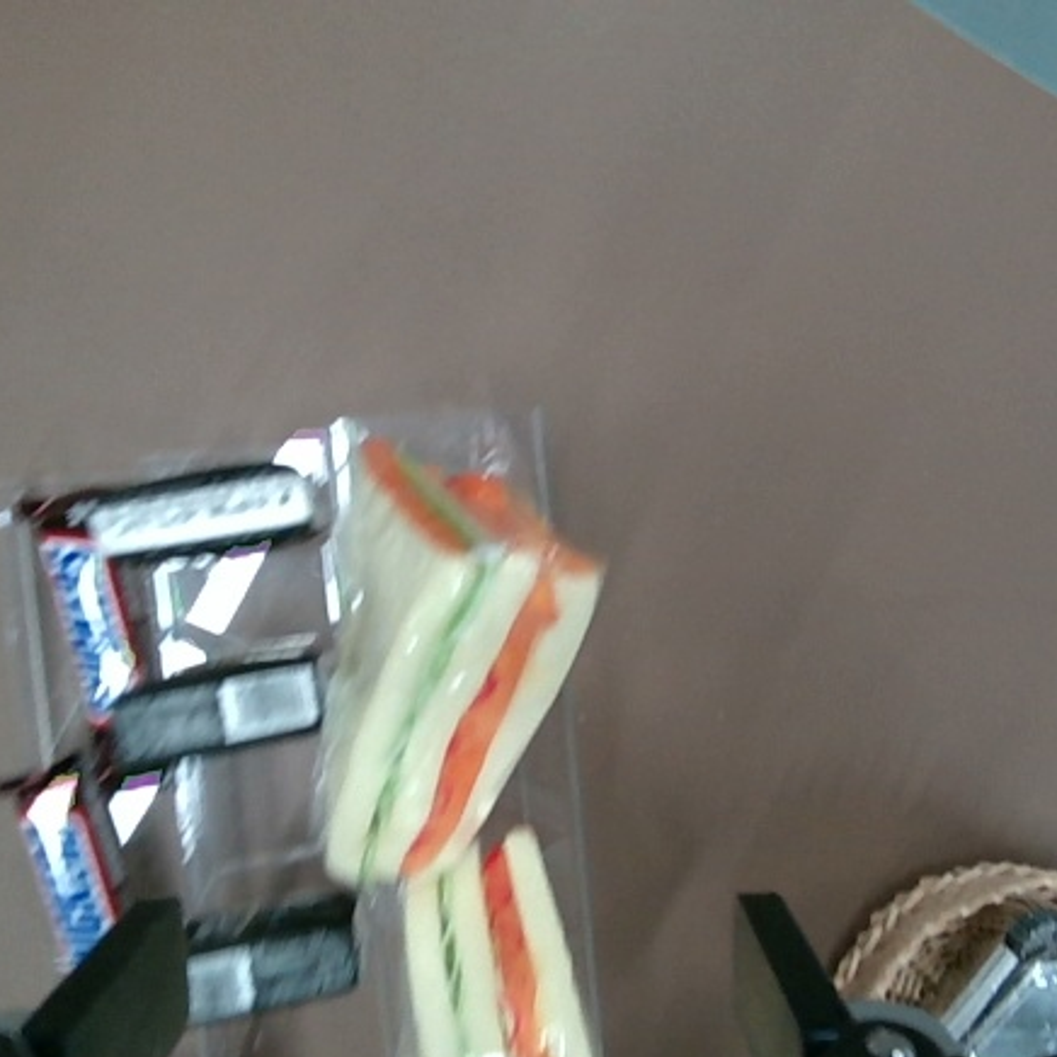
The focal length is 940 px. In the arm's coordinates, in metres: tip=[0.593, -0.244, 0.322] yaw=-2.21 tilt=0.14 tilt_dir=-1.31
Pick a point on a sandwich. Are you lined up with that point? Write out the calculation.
Sandwich: pixel (471, 604)
Going straight down, the gripper lands at: (461, 757)
Error right in the image ≈ 0.003 m
Error up in the image ≈ 0.046 m
Image right, in the arm's axes = (cos(yaw), sin(yaw)) = (cos(-2.21), sin(-2.21)) = (-0.597, -0.803)
Image up, in the arm's axes = (-sin(yaw), cos(yaw)) = (0.803, -0.597)
Move = error right × image right + error up × image up = 0.003 × (-0.597, -0.803) + 0.046 × (0.803, -0.597) = (0.035, -0.030) m
Target = tip + move = (0.593, -0.244) + (0.035, -0.030) = (0.628, -0.274) m
Length of the move = √(0.035² + (-0.030)²) = 0.046 m
Lined up (within 0.02 m)? 0.046 ≥ 0.02, so no
